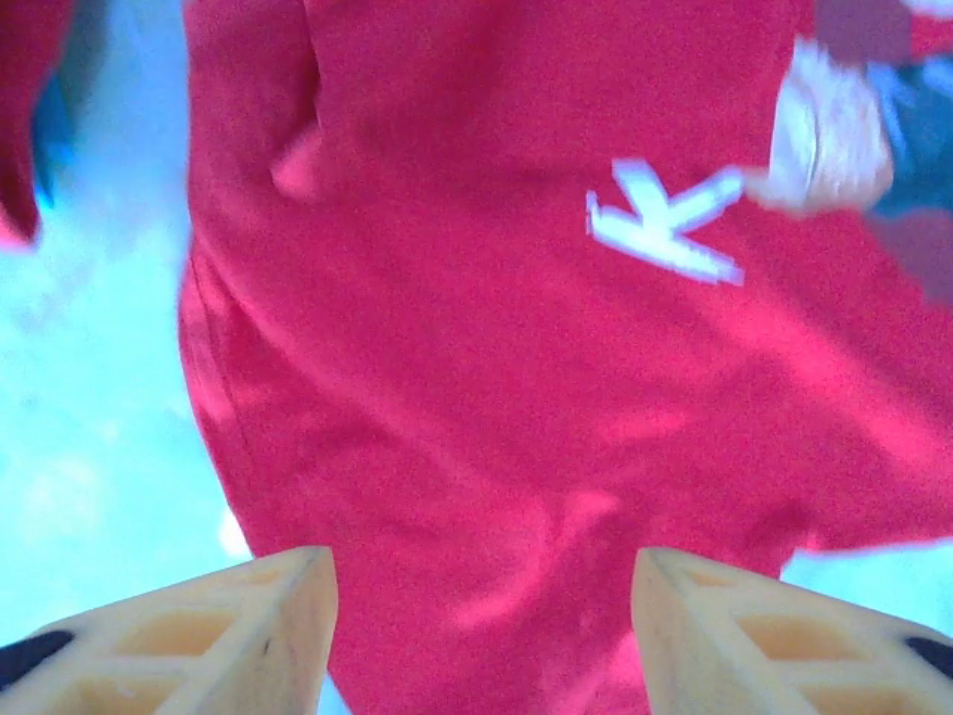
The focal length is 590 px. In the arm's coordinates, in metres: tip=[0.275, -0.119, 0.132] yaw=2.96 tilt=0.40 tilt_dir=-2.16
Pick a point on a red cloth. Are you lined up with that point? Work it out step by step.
Red cloth: at (448, 391)
Spot straight below the gripper: (431, 393)
Error right in the picture ≈ 0.007 m
Error up in the picture ≈ 0.000 m
Picture right, in the arm's axes = (cos(yaw), sin(yaw)) = (cos(2.96), sin(2.96)) = (-0.984, 0.181)
Picture up, in the arm's axes = (-sin(yaw), cos(yaw)) = (-0.181, -0.984)
Move = error right · picture right + error up · picture up = 0.007 · (-0.984, 0.181) + 0.000 · (-0.181, -0.984) = (-0.007, 0.001) m
New position = tip + move = (0.275, -0.119) + (-0.007, 0.001) = (0.268, -0.118) m
Distance to move = √((-0.007)² + 0.001²) = 0.007 m
Lined up (within 0.02 m)? 0.007 < 0.02, so yes
